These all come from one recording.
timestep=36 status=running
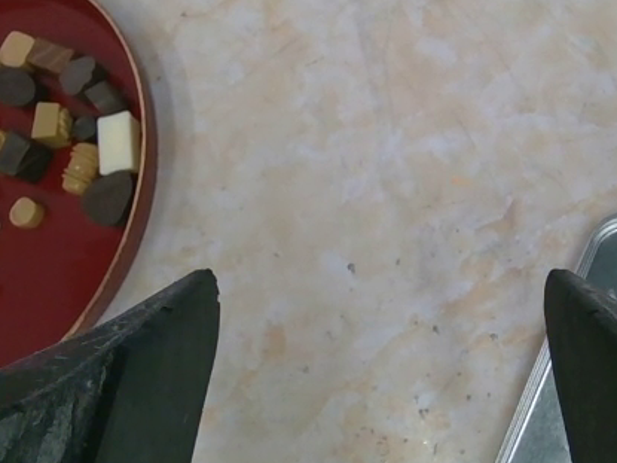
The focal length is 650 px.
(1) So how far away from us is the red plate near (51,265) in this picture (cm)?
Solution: 41.1 centimeters.
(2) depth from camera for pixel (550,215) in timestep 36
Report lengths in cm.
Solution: 32.1 centimeters.
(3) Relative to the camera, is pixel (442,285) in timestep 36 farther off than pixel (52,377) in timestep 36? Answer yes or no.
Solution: Yes.
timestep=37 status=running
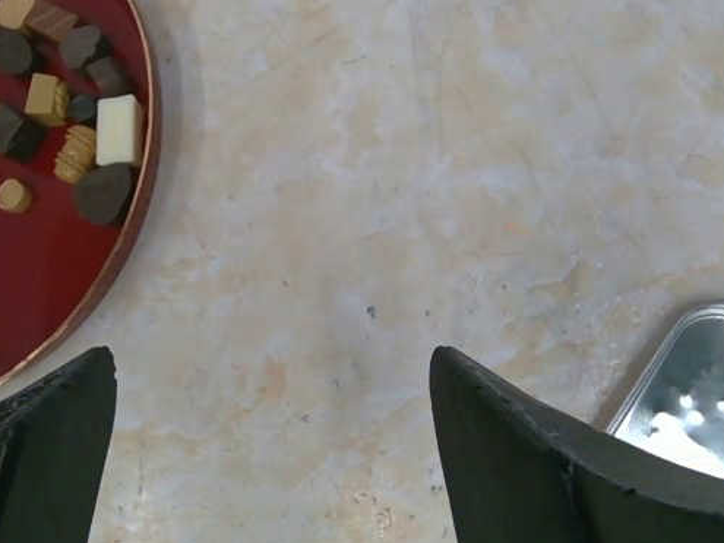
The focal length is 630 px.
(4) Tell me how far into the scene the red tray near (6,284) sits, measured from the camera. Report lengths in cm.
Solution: 32.8 centimeters.
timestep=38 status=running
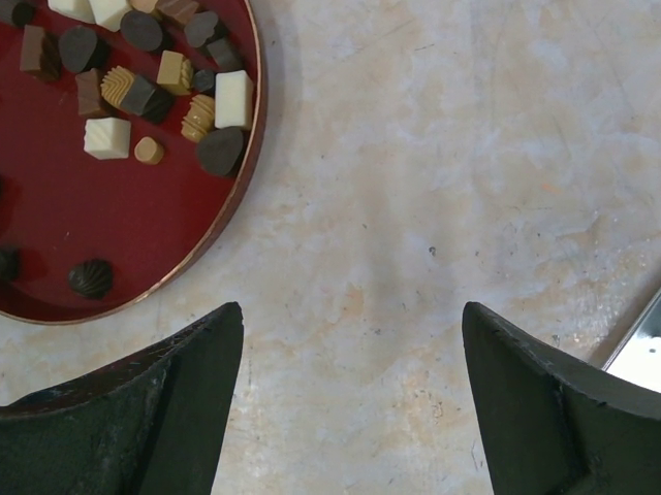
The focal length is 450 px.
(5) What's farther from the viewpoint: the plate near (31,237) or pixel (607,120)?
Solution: The plate near (31,237).
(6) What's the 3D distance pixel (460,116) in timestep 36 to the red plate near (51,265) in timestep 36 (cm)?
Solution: 25.9 centimeters.
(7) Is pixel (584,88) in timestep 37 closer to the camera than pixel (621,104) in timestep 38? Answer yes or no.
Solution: No.
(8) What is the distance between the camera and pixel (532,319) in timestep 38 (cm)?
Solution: 24.1 centimeters.
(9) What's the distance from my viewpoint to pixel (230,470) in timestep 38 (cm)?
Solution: 28.9 centimeters.
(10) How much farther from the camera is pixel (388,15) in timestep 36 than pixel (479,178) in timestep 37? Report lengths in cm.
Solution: 7.4 centimeters.
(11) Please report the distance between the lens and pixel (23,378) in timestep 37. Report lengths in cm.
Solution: 31.7 centimeters.
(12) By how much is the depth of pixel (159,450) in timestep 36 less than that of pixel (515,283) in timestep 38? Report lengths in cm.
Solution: 13.1 centimeters.
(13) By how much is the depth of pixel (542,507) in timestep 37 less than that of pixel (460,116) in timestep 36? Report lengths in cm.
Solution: 25.9 centimeters.
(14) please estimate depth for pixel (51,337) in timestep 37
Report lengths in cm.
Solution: 29.5 centimeters.
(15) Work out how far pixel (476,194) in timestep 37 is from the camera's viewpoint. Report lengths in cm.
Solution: 30.2 centimeters.
